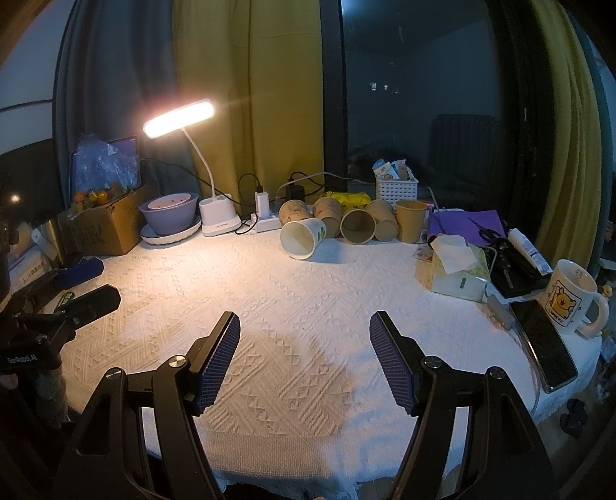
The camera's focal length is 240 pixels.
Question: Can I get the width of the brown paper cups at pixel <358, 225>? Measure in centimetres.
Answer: Approximately 7.5 cm

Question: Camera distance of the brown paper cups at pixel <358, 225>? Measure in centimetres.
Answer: Approximately 50.2 cm

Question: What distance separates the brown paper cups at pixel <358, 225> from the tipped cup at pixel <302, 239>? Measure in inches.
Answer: Approximately 5.4 in

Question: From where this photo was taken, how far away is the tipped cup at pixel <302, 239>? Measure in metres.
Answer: Approximately 0.441 m

